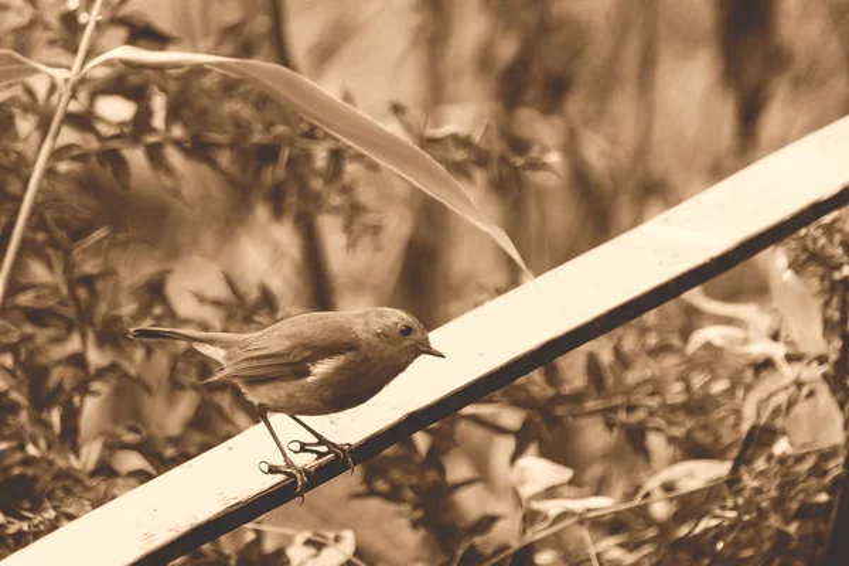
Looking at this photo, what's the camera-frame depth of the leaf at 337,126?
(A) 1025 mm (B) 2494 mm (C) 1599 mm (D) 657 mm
D
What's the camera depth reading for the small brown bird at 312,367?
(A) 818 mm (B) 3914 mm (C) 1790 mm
A
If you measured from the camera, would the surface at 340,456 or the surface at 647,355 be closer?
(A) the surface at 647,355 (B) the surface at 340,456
B
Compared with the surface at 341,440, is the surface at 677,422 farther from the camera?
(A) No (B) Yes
B
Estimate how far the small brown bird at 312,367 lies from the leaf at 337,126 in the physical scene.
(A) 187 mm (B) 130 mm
A
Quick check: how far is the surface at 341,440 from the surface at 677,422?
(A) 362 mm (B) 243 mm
A
